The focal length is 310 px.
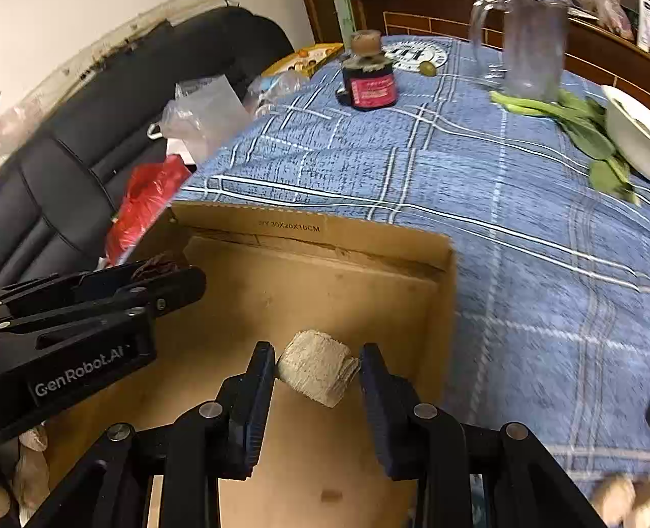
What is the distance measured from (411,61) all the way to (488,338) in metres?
0.404

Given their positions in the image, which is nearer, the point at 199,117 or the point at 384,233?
the point at 384,233

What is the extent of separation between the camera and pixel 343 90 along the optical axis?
313 millimetres

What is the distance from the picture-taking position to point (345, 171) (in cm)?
24.1

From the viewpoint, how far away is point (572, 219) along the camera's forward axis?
0.185 meters

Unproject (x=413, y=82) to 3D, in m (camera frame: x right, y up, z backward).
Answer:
(0.114, 0.232, -0.339)

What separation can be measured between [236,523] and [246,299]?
13.9 centimetres

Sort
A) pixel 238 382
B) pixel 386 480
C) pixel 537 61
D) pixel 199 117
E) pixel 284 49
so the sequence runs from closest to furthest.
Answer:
pixel 238 382 < pixel 386 480 < pixel 537 61 < pixel 199 117 < pixel 284 49

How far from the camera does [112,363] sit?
0.251ft

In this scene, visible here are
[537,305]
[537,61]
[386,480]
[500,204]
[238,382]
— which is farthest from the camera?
[537,61]

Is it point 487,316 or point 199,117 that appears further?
point 199,117

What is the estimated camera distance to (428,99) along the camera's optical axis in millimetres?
308

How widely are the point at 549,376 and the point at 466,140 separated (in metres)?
0.212

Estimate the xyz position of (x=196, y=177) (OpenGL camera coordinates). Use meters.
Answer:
(-0.126, 0.086, -0.281)

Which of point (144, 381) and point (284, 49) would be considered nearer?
point (144, 381)

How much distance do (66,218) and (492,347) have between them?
1.014m

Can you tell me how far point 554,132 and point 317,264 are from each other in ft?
0.961

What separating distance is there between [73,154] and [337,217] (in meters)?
0.930

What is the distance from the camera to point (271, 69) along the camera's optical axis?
0.909 metres

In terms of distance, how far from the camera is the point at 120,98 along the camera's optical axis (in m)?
0.703

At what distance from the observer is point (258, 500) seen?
0.124 meters

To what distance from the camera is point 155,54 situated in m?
0.729

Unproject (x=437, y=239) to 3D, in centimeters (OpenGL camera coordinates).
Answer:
(5.9, 1.3, -15.7)
